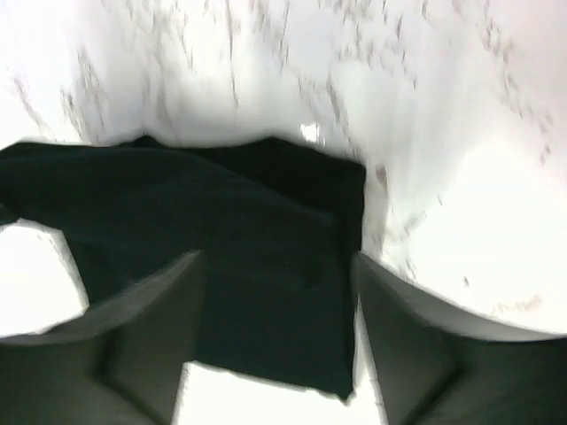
Question: Does the black cloth @ [270, 207] lie closer than 40 mm to the tips of the claw? Answer yes or no.
Answer: no

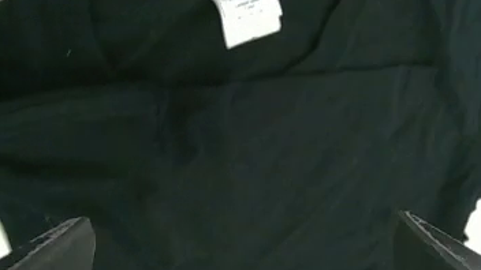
Question: Does the black t-shirt @ [242, 176] lie closer than 200 mm to the tips of the claw? Answer yes or no.
Answer: yes

